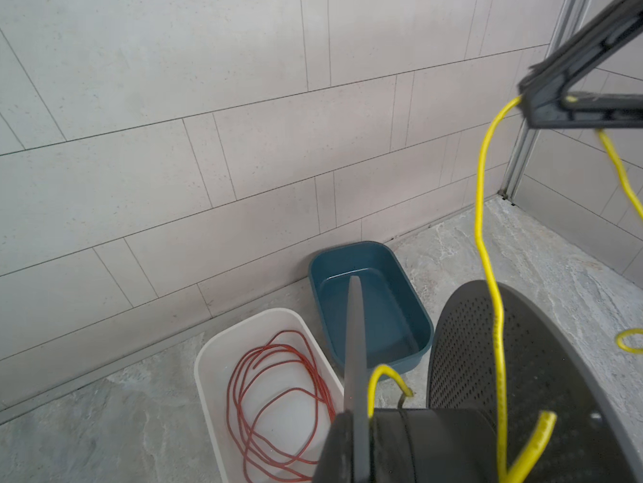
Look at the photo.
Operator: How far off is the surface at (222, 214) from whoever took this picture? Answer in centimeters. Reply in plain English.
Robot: Seen from the camera, the surface at (222, 214) lies at a depth of 52.7 cm.
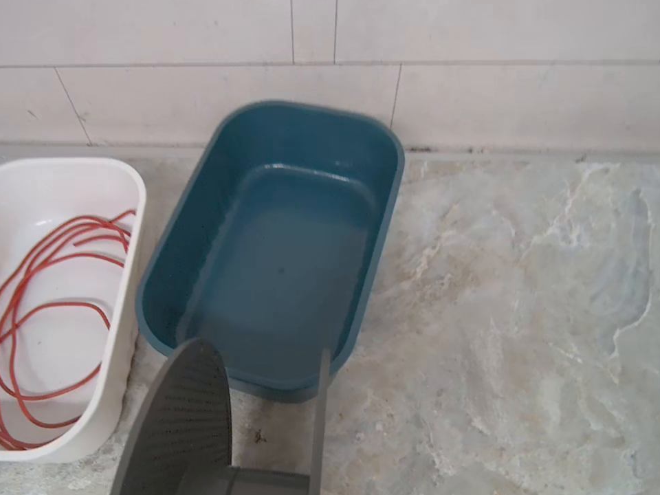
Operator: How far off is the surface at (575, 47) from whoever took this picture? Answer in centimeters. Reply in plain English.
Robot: Seen from the camera, the surface at (575, 47) lies at a depth of 45.2 cm.
